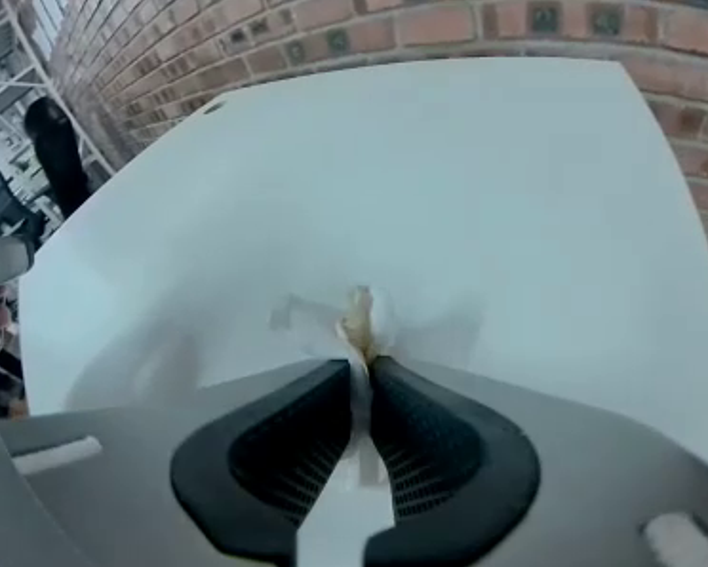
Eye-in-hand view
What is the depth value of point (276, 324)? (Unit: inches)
6.6
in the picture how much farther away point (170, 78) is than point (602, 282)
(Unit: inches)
20.3
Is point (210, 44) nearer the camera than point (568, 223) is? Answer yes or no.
no
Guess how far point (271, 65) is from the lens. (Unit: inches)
18.4
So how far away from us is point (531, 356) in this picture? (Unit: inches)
4.7
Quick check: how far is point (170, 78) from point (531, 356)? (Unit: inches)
40.8
